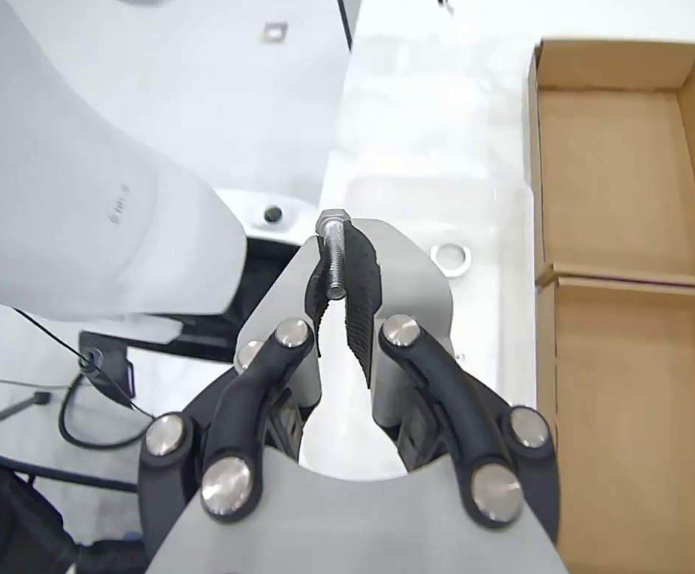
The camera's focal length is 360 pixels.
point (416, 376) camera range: 8.2 cm.
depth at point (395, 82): 51.8 cm.
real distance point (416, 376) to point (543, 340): 35.3 cm.
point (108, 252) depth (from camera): 33.4 cm.
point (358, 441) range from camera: 41.9 cm.
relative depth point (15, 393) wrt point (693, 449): 101.6 cm.
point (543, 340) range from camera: 37.6 cm.
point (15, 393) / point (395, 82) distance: 169.7 cm.
